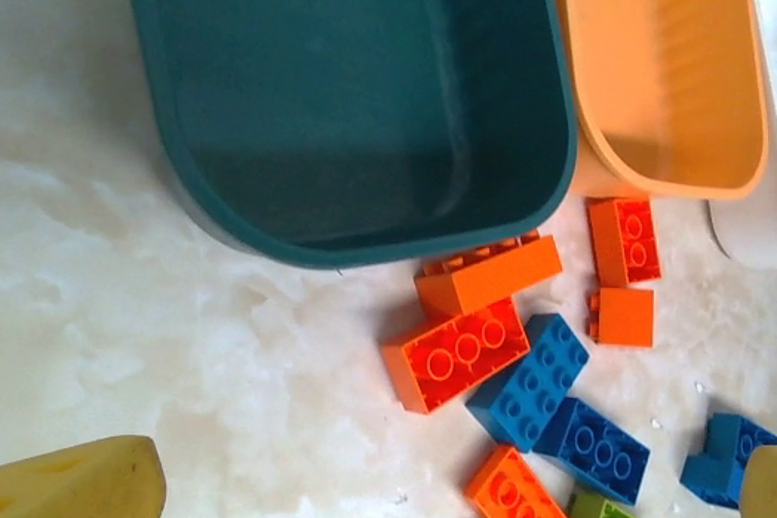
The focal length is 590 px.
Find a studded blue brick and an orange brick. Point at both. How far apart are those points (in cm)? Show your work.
Studded blue brick: at (519, 400), depth ~ 26.9 cm
Orange brick: at (506, 490), depth ~ 27.8 cm
Offset across the image ~ 4.6 cm
Depth offset = 27.8 - 26.9 = 0.9 cm
Total distance = sqrt(offset across the image**2 + depth offset**2) = sqrt(4.6**2 + 0.9**2) = 4.7 cm
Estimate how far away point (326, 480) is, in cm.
23.7
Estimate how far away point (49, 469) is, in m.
0.078
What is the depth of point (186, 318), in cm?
21.5
